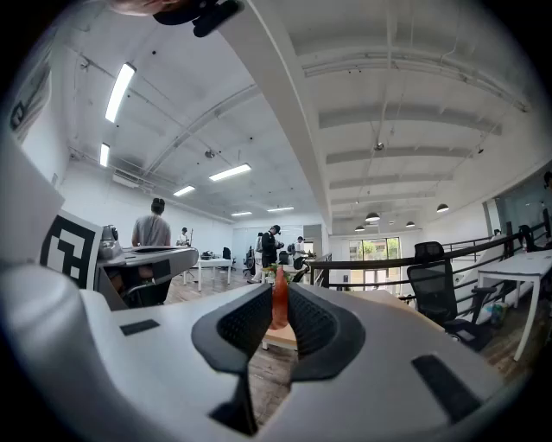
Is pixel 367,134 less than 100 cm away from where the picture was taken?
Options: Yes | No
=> No
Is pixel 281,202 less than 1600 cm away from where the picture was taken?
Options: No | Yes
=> Yes
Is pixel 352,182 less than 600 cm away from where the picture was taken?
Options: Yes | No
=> Yes
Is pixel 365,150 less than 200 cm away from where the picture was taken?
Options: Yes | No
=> No
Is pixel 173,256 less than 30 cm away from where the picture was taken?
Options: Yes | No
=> Yes
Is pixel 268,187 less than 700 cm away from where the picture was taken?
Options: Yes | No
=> Yes
